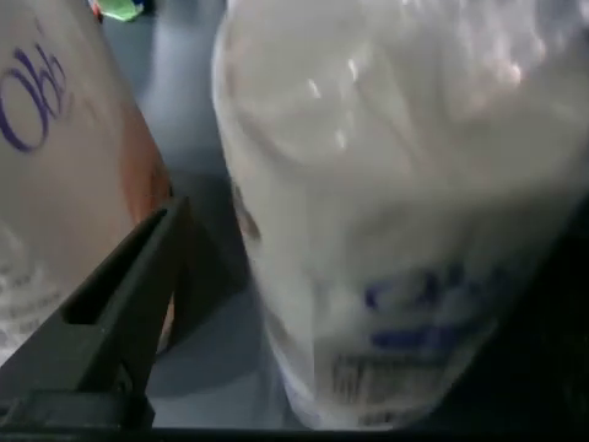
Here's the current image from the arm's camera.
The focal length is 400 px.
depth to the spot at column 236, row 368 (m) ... 0.187
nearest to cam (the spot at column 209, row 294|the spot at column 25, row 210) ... spot at column 25, row 210
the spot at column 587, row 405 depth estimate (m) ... 0.176
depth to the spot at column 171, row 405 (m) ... 0.182
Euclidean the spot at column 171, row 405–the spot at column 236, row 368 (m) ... 0.032
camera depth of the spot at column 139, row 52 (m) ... 0.397
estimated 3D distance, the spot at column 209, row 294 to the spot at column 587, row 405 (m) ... 0.186
